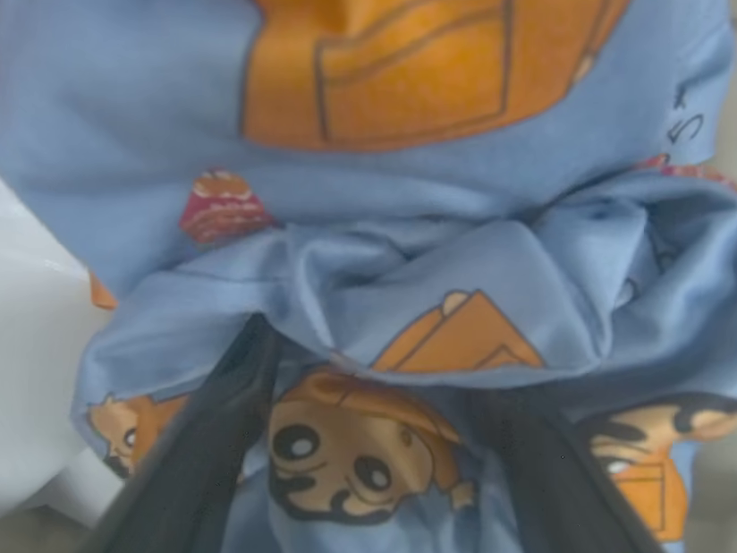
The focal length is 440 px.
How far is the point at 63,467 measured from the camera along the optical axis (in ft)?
0.507

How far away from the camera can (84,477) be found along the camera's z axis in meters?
0.156

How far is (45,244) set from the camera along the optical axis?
0.153 m

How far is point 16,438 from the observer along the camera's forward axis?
15.2 cm

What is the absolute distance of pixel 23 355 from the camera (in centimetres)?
15.6

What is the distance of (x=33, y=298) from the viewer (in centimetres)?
15.7
